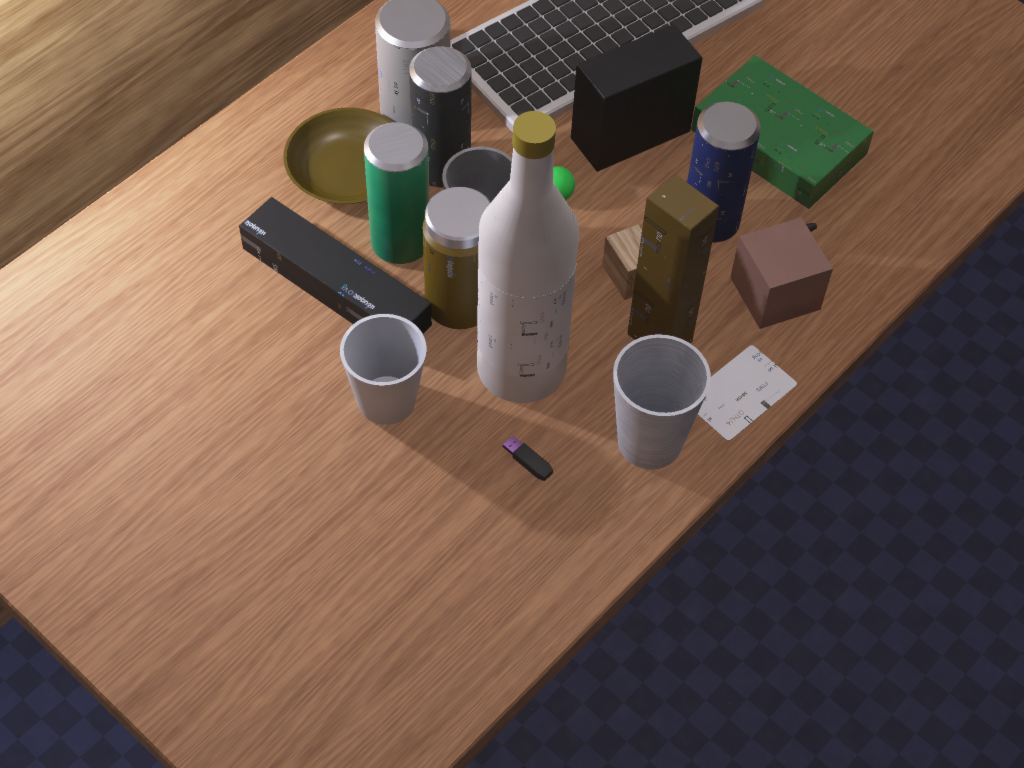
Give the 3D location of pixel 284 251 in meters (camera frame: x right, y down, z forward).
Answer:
(-0.195, -0.114, 1.468)

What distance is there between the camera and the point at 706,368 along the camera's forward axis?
1333 mm

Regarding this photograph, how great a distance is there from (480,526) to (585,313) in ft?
0.749

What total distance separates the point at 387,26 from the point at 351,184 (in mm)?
147

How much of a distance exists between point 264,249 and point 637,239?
0.323 meters

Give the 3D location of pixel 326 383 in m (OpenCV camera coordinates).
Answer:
(-0.156, 0.000, 1.436)

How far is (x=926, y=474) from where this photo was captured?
7.853ft

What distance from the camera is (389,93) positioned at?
5.074 feet

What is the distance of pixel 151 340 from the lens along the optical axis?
1456mm

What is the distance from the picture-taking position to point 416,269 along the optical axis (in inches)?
59.20

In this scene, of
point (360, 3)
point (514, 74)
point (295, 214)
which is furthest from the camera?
point (360, 3)

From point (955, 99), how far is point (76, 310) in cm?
83.9

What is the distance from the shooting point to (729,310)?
1.488 meters

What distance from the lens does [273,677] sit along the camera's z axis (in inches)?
50.82

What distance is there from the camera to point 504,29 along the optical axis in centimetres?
164.2

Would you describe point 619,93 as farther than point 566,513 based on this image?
Yes

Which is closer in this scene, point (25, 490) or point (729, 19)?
point (25, 490)
